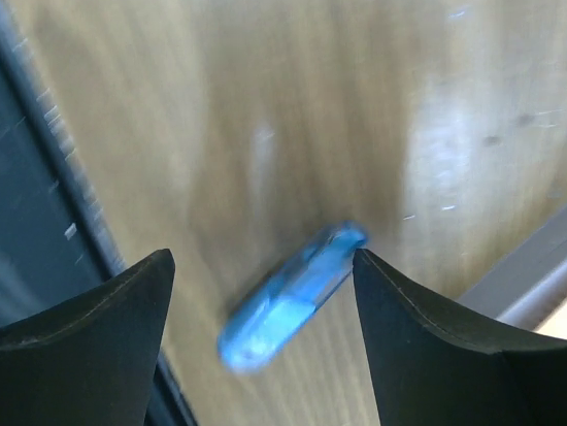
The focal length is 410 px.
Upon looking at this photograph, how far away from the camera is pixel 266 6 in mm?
124

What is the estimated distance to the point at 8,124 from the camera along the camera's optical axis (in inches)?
6.18

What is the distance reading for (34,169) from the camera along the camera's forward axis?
166 mm

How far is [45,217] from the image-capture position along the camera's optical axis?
0.578 ft

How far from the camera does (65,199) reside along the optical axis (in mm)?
172

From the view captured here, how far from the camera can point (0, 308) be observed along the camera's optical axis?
207mm

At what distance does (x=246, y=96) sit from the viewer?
0.455 ft

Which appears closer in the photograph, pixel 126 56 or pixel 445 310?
pixel 445 310

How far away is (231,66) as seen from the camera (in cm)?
13.5

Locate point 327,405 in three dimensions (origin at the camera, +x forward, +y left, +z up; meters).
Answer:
(0.208, -0.022, -0.098)

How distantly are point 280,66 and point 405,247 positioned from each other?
8.2cm

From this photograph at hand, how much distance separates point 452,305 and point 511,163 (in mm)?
71

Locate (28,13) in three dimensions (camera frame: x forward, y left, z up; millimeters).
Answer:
(135, 88, 69)

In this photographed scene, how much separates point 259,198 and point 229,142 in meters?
0.024

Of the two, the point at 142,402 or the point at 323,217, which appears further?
the point at 323,217

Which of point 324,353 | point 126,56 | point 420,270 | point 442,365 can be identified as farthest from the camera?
point 324,353

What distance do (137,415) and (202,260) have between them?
0.242 feet

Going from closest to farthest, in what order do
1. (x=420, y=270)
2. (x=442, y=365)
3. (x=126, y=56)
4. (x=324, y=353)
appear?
1. (x=442, y=365)
2. (x=126, y=56)
3. (x=420, y=270)
4. (x=324, y=353)

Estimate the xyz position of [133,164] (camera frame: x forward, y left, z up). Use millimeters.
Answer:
(157, 59, 19)

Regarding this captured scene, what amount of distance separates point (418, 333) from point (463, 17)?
0.310ft

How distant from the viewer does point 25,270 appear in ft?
0.633

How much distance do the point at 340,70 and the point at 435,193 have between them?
2.18 inches

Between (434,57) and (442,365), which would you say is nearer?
(442,365)
